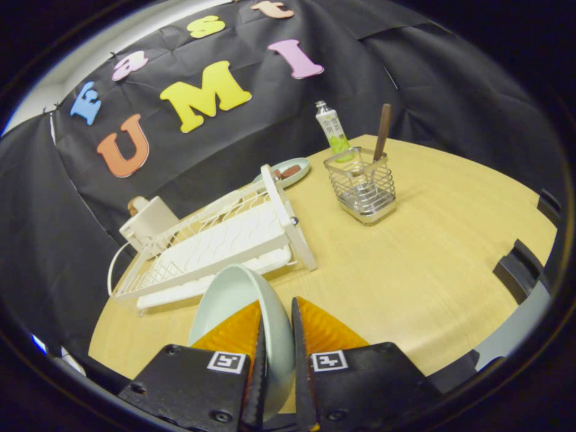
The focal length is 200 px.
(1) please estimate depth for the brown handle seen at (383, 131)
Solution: 238 mm
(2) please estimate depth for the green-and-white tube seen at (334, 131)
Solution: 495 mm
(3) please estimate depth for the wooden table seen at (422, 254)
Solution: 202 mm
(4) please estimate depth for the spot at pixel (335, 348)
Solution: 75 mm
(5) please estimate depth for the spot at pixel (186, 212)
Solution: 868 mm
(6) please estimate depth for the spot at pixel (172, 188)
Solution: 804 mm
